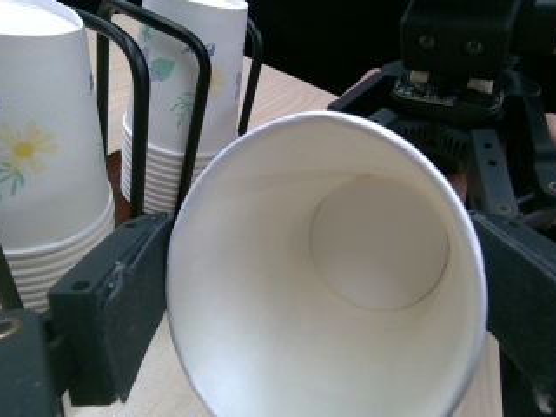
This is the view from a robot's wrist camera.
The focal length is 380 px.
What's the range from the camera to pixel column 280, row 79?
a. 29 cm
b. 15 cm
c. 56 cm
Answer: c.
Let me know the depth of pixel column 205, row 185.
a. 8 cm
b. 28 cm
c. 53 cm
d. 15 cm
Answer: a.
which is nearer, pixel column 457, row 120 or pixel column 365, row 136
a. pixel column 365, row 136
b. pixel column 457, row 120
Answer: a.
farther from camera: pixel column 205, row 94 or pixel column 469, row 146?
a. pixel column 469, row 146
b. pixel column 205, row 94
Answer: b.
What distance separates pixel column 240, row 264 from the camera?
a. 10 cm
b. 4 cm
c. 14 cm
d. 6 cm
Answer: a.
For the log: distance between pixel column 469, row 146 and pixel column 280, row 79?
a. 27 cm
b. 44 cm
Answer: b.
